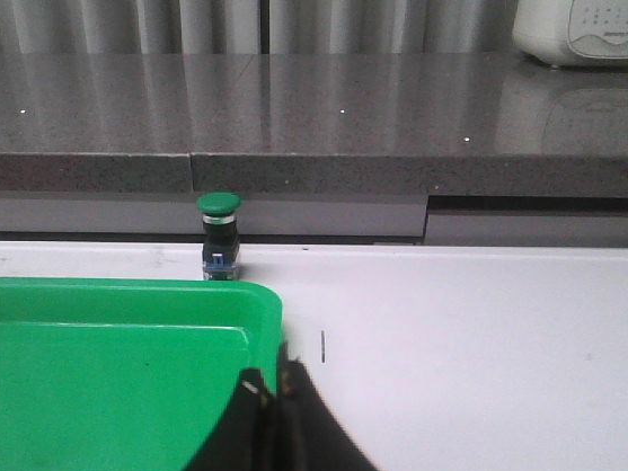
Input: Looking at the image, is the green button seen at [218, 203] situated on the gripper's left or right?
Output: Left
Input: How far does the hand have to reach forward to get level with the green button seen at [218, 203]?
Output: 35.0 centimeters
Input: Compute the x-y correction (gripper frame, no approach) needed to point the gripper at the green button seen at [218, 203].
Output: Left by 4.4 centimeters / down by 4.9 centimeters
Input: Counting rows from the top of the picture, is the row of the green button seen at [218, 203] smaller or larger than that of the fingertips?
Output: Smaller
